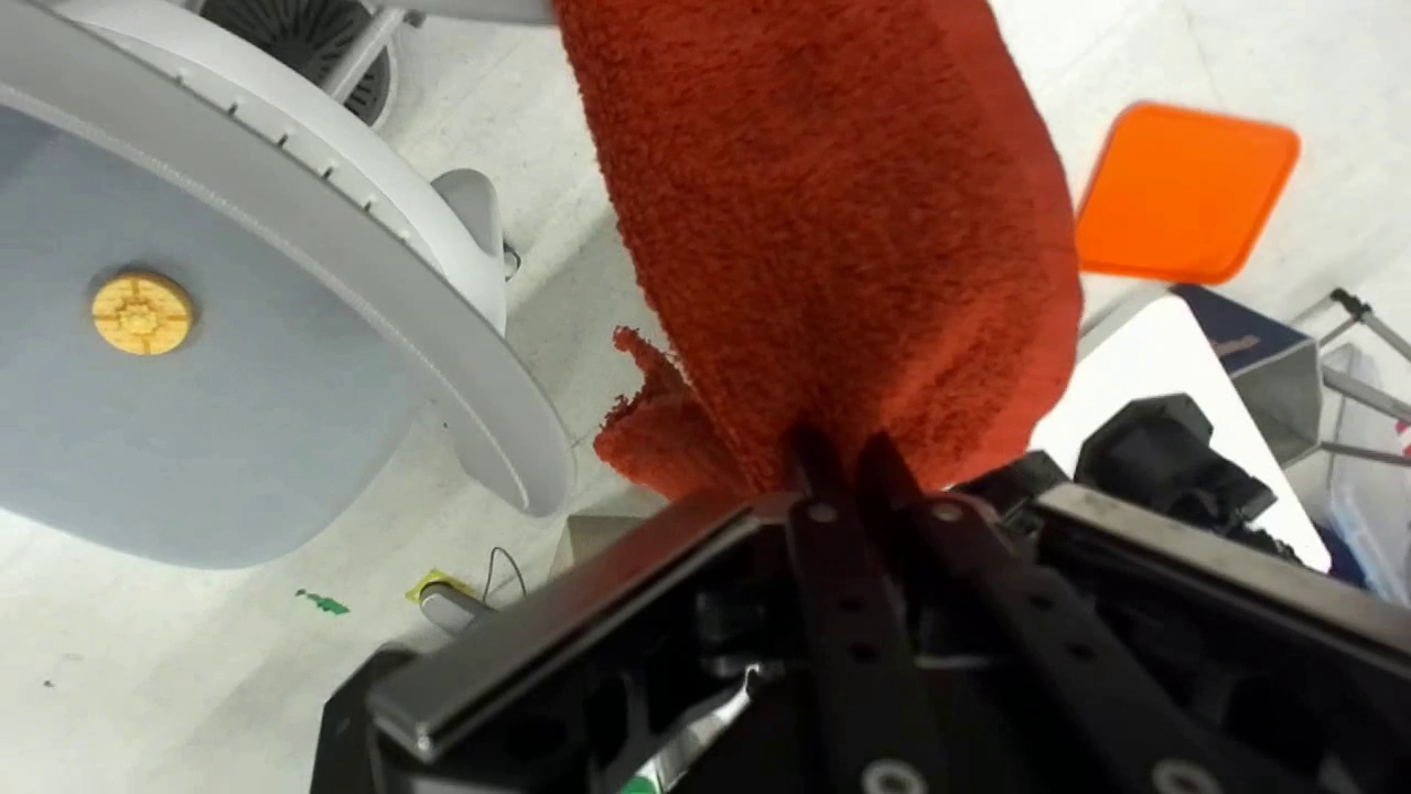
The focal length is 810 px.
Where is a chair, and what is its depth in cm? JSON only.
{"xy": [365, 254], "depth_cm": 31.2}
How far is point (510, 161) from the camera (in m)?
1.143
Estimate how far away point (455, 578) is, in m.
1.457
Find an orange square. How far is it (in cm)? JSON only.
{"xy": [1189, 194], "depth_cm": 138.9}
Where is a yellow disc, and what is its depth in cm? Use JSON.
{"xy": [142, 313], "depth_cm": 69.5}
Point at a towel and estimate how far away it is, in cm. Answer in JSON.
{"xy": [817, 221], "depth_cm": 17.1}
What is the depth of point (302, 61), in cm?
104.4
